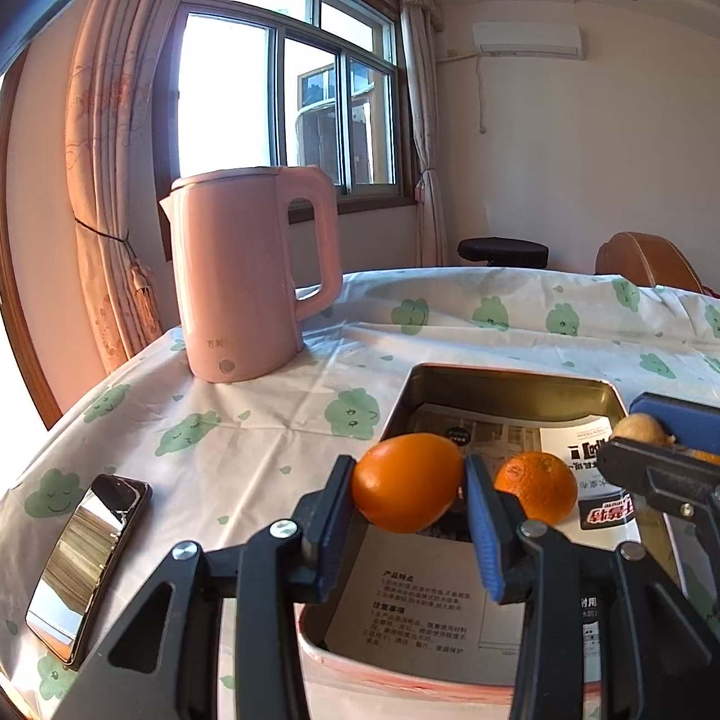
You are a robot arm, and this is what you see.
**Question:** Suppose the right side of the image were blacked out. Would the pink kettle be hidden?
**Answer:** no

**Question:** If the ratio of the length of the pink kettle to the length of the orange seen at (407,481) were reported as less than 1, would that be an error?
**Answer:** yes

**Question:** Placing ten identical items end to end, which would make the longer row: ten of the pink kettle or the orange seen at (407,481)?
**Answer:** the pink kettle

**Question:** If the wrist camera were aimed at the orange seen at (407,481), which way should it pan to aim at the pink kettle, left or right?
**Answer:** left

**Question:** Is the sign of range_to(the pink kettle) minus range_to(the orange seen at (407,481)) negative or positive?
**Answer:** positive

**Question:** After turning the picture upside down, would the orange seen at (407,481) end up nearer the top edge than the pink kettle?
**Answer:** yes

